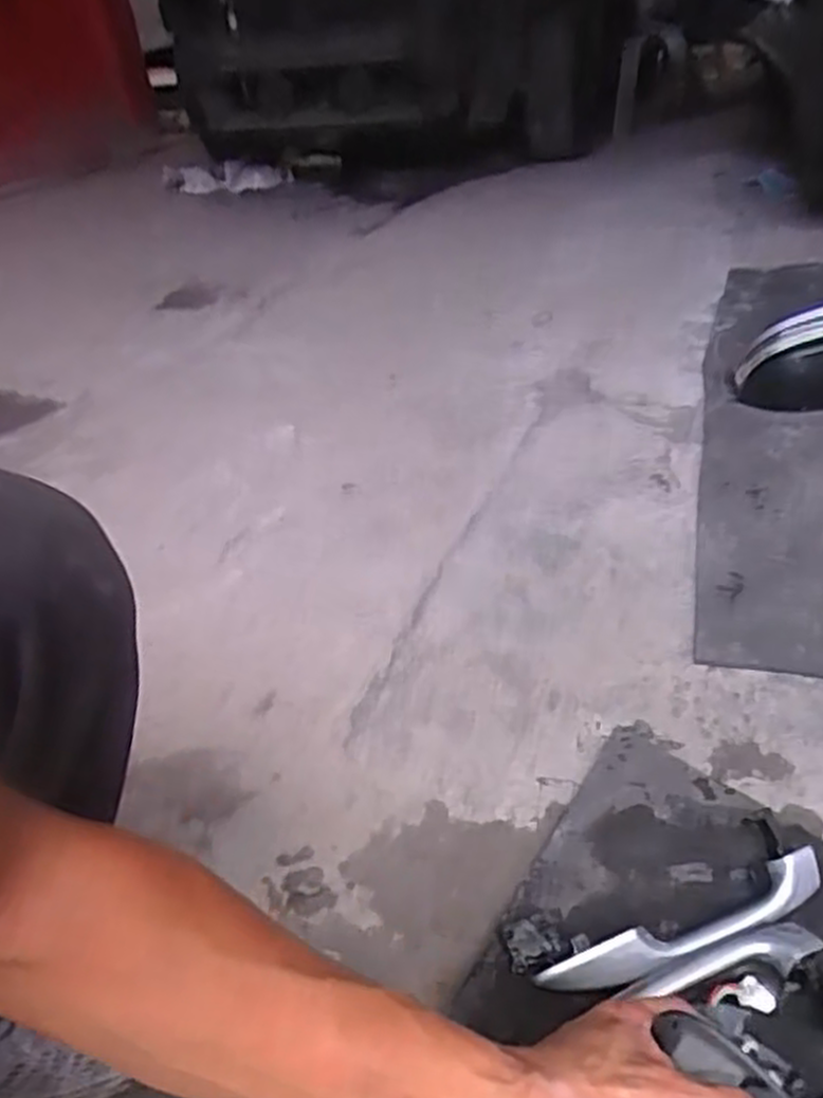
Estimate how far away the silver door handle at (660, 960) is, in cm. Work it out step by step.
Edges: (540, 988), (816, 857)
True span ≈ 20.4 cm
Span in pixels = √((816 − 540)² + (988 − 857)²) = 306 px
Focal length ≈ 830 px
Distance = focal length × true span / span in pixels = 830 × 20.4 / 306 = 55.3 cm
